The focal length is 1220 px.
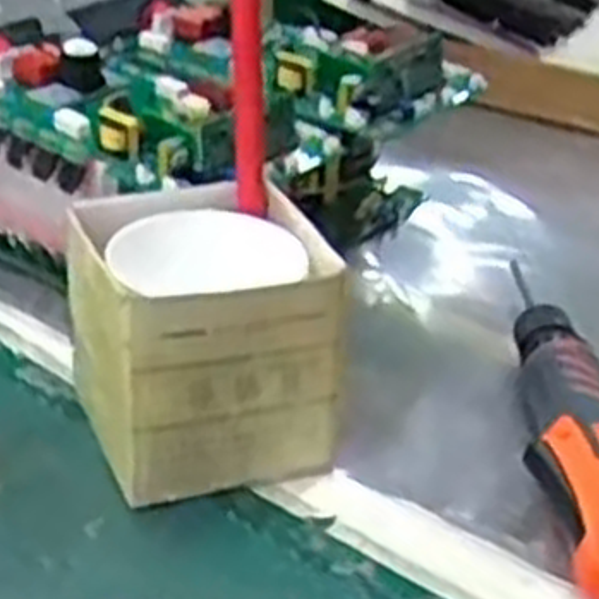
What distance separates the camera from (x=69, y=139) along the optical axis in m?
0.680

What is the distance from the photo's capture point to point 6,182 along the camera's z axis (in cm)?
71.9

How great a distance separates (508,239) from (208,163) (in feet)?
1.249

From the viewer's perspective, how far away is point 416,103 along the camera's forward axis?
0.736 metres

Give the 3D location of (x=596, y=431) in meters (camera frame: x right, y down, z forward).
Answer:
(0.132, 0.059, 0.556)

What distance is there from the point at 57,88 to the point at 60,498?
275 millimetres

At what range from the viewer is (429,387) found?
0.676 metres

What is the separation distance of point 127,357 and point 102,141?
0.189 metres

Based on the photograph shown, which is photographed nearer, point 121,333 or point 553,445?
point 121,333

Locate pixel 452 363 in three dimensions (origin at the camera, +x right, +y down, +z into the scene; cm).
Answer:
(8.5, 3.6, 69.3)

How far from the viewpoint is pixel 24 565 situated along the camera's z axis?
0.521 metres

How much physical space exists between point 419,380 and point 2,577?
0.872 ft

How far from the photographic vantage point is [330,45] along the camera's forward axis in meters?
0.794

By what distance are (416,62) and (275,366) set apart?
10.56 inches

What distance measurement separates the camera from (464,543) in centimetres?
54.6

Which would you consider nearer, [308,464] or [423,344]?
[308,464]

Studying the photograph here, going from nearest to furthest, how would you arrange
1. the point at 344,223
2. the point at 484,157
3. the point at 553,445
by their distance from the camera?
the point at 553,445 < the point at 344,223 < the point at 484,157

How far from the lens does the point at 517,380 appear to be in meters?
0.648

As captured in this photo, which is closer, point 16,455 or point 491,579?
point 491,579

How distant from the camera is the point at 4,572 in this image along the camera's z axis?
1.691ft

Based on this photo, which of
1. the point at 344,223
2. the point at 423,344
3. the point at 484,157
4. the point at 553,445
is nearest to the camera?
the point at 553,445

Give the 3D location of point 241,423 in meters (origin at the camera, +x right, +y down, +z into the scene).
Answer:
(-0.027, 0.056, 0.555)

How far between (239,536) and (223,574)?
2.6 cm
